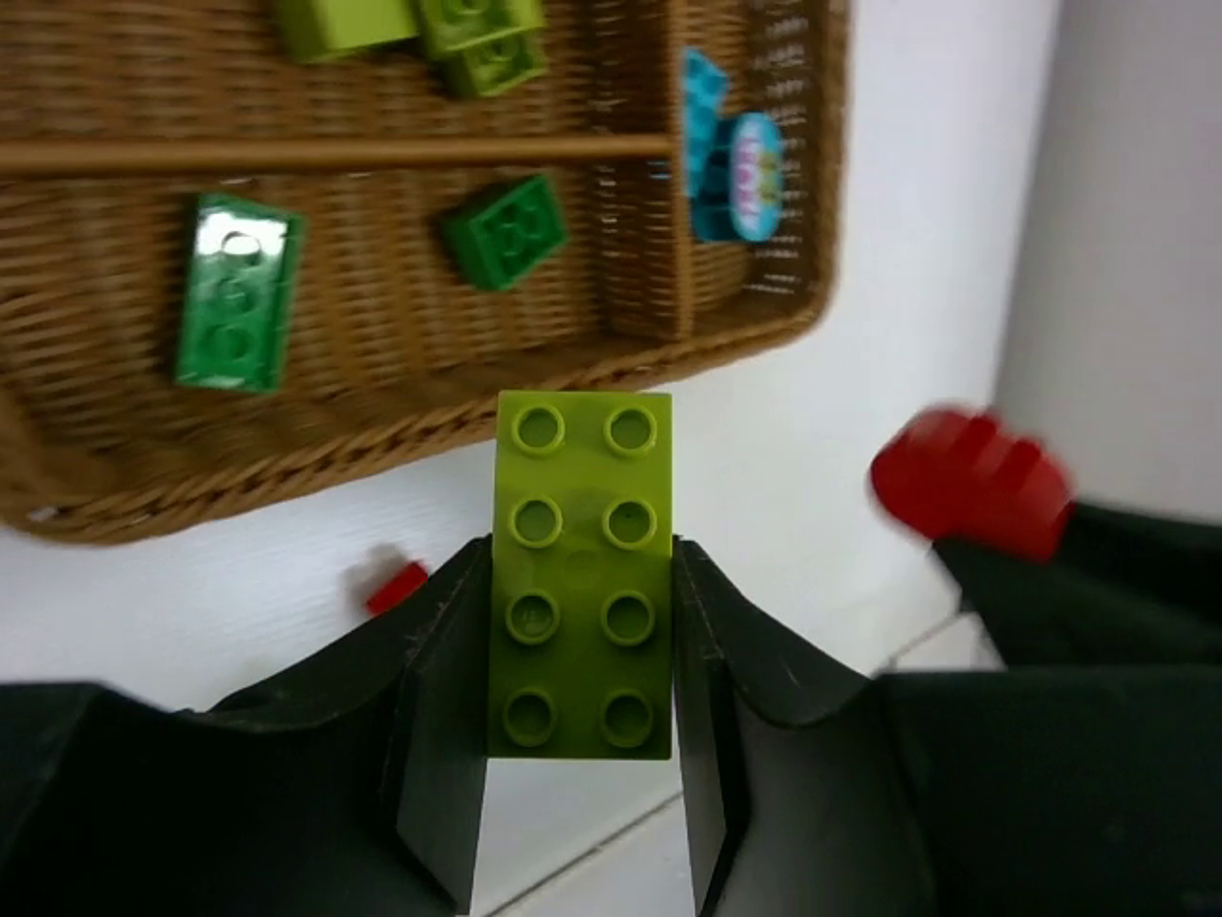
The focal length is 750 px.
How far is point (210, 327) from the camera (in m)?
0.254
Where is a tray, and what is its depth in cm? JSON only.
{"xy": [142, 106], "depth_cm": 23.9}
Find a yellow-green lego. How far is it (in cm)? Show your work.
Pixel: (325, 29)
Opposite edges: (283, 31), (417, 31)
Size in pixels = 417 − 283 = 134 px
Real size ≈ 4.5 cm
Distance = focal length × real size / size in pixels = 750 × 4.5 / 134 = 25.2 cm
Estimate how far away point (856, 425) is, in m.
0.596
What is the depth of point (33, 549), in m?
0.251
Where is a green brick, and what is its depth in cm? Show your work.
Pixel: (579, 658)
Opposite edges: (580, 394), (580, 757)
Size in pixels = 757 − 394 = 363 px
Real size ≈ 6.4 cm
Distance = focal length × real size / size in pixels = 750 × 6.4 / 363 = 13.2 cm
